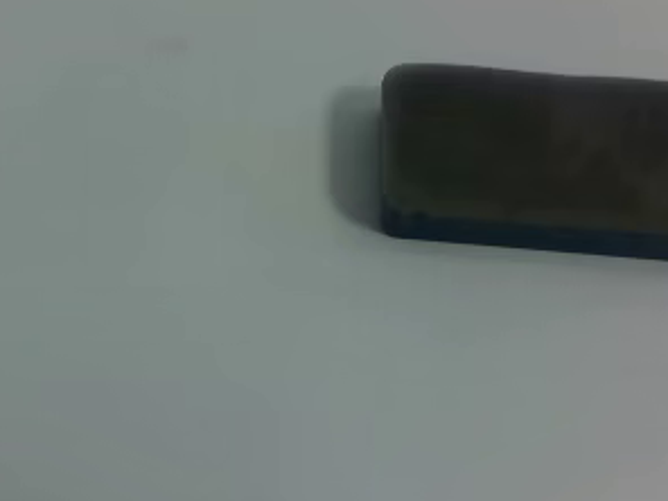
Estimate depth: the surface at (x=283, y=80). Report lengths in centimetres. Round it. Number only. 47
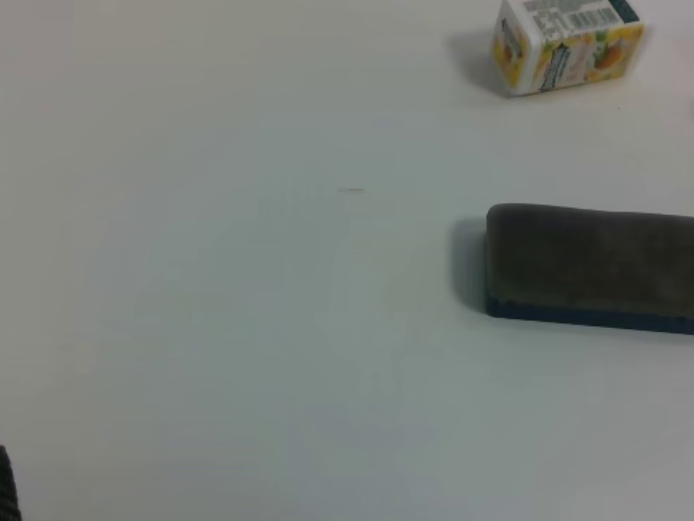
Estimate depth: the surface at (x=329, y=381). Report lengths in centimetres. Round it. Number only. 39
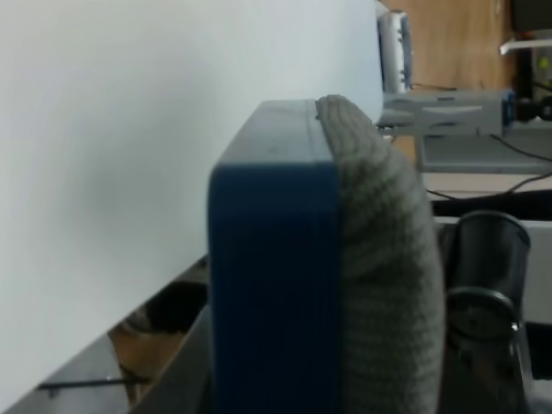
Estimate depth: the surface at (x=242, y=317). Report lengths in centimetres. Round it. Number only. 7
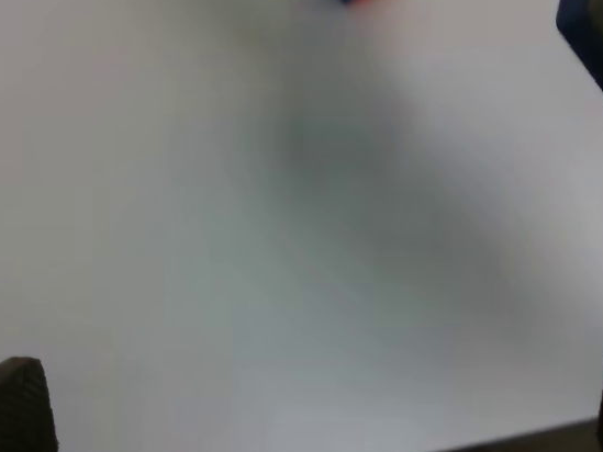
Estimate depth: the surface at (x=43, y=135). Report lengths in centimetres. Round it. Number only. 33
